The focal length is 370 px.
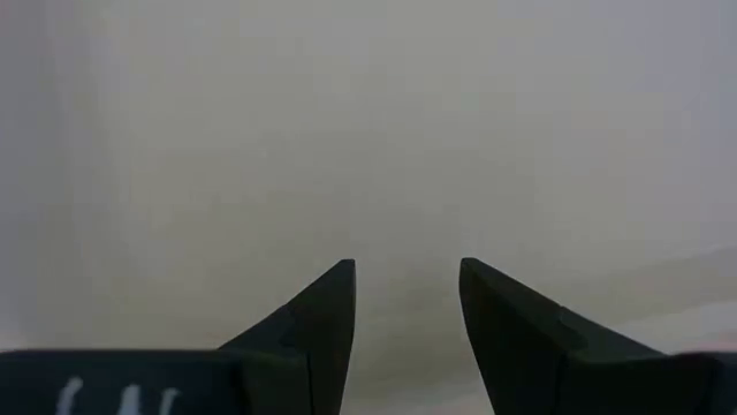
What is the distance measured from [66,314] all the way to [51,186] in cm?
4.0

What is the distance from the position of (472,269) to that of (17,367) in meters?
0.086

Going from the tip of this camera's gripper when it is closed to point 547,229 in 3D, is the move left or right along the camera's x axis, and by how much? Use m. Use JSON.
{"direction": "right", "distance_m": 0.054}

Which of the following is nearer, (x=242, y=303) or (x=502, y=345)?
(x=502, y=345)

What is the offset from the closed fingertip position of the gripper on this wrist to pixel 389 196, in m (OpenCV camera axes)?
(-0.004, -0.023, 0.020)

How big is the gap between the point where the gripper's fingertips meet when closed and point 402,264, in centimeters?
2.0

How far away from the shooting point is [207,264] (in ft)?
0.401

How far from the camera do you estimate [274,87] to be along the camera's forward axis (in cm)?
12.7

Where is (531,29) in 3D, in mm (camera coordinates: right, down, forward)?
(60, -67, 137)

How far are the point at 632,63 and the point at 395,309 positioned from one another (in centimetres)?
13.0

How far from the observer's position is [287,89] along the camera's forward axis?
127mm

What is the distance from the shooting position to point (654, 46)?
5.60 inches

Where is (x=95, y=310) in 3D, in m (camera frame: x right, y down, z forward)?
(-0.087, 0.032, 0.116)

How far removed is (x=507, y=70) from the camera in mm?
136

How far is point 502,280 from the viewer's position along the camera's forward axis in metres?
0.087

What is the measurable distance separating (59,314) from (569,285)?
170mm

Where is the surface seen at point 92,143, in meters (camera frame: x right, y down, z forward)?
(-0.091, -0.021, 0.120)

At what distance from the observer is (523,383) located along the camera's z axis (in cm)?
6.9

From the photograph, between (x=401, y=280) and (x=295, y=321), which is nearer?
(x=295, y=321)

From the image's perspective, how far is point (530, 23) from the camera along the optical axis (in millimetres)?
137

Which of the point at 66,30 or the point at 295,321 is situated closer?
the point at 295,321

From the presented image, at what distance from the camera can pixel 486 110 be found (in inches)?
5.28

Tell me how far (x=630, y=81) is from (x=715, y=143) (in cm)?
4.2

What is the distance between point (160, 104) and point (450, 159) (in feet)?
0.330

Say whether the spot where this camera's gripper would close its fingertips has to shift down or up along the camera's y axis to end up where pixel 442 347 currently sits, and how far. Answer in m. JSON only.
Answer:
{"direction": "down", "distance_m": 0.030}
